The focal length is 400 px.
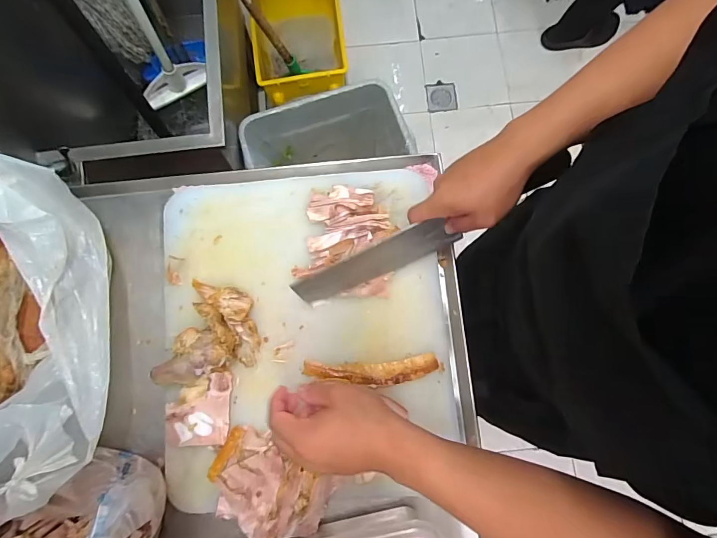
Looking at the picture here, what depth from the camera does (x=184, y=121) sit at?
41.37 inches

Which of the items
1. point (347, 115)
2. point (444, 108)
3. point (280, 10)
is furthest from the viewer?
point (444, 108)

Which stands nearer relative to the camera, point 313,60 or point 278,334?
point 278,334

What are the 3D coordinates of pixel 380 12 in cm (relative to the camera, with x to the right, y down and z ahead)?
(8.2, -97.2, 151.5)

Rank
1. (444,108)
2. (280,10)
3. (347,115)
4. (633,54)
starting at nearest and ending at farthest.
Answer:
(633,54) < (347,115) < (280,10) < (444,108)

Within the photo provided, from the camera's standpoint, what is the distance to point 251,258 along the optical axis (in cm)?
51.2

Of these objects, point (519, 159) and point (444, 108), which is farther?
point (444, 108)

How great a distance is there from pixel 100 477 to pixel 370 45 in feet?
5.009

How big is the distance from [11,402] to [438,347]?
460 mm

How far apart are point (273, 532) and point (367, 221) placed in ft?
1.162

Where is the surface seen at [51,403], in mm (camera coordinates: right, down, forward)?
(-318, 138, 413)

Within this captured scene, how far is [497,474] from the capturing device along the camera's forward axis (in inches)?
12.45

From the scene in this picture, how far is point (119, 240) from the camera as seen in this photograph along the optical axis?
1.791ft

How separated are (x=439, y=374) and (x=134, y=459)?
1.198 feet

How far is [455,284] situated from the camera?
517 mm

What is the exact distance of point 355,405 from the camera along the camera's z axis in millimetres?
356

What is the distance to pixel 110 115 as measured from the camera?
987 millimetres

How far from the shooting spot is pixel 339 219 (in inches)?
19.79

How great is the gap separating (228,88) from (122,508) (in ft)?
3.560

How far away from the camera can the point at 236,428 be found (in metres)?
0.468

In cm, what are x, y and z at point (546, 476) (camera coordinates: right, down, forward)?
(15.2, 16.8, 32.4)

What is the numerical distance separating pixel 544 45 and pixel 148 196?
1.521 m

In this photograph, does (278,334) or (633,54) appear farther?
(278,334)
